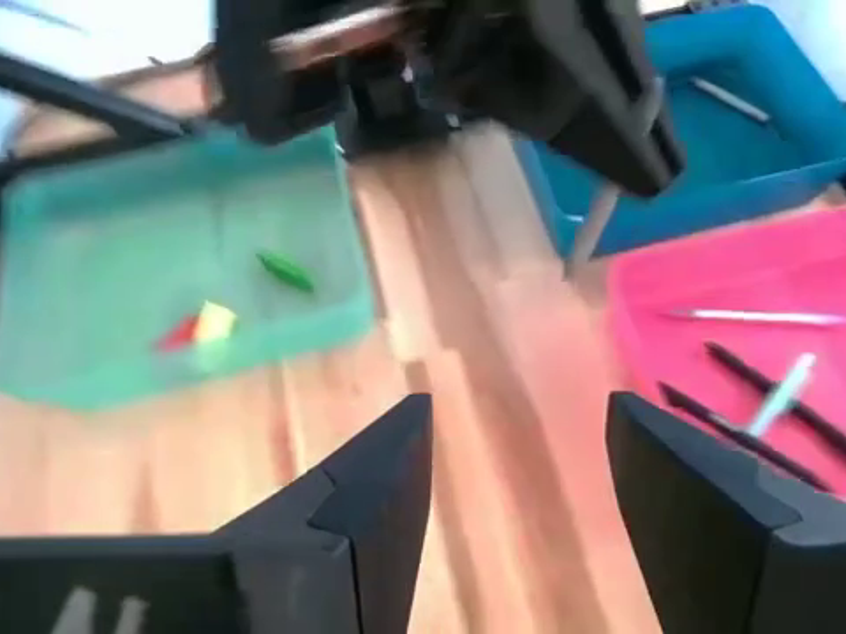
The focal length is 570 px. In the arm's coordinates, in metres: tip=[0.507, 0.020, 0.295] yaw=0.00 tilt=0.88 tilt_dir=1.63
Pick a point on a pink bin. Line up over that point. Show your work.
Pink bin: pixel (815, 354)
Going straight down, the gripper lands at: (521, 574)
Gap right in the picture ≈ 0.225 m
Gap up in the picture ≈ 0.151 m
Picture right, in the arm's axes = (cos(yaw), sin(yaw)) = (cos(0.00), sin(0.00)) = (1.000, 0.000)
Picture up, in the arm's axes = (-sin(yaw), cos(yaw)) = (0.000, 1.000)
Move = gap right · picture right + gap up · picture up = 0.225 · (1.000, 0.000) + 0.151 · (0.000, 1.000) = (0.225, 0.151) m
Target = tip + move = (0.507, 0.020) + (0.225, 0.151) = (0.732, 0.171) m
Length of the move = √(0.225² + 0.151²) = 0.271 m
Lined up before moving (within 0.02 m)? 0.271 ≥ 0.02, so no
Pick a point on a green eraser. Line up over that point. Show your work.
Green eraser: pixel (288, 270)
Going straight down, the gripper lands at: (521, 574)
Gap right in the picture ≈ -0.180 m
Gap up in the picture ≈ 0.221 m
Picture right, in the arm's axes = (cos(yaw), sin(yaw)) = (cos(0.00), sin(0.00)) = (1.000, 0.000)
Picture up, in the arm's axes = (-sin(yaw), cos(yaw)) = (0.000, 1.000)
Move = gap right · picture right + gap up · picture up = -0.180 · (1.000, 0.000) + 0.221 · (0.000, 1.000) = (-0.180, 0.221) m
Target = tip + move = (0.507, 0.020) + (-0.180, 0.221) = (0.327, 0.241) m
Length of the move = √((-0.180)² + 0.221²) = 0.285 m
Lined up before moving (within 0.02 m)? 0.285 ≥ 0.02, so no
